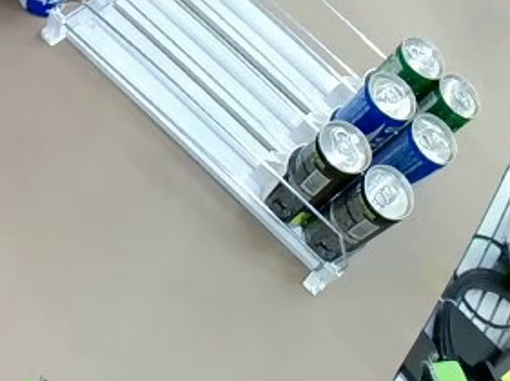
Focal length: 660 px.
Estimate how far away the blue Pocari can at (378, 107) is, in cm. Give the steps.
True size ≈ 4.9 cm
Endpoints: (359, 90), (400, 126)
Apparent size = sqrt((400 - 359)^2 + (126 - 90)^2) = 55 px
Distance from the camera = focal length * true size / apparent size = 660 * 4.9 / 55 = 58.8 cm
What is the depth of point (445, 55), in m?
0.854
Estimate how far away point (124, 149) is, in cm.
62.4
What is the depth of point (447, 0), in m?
0.914
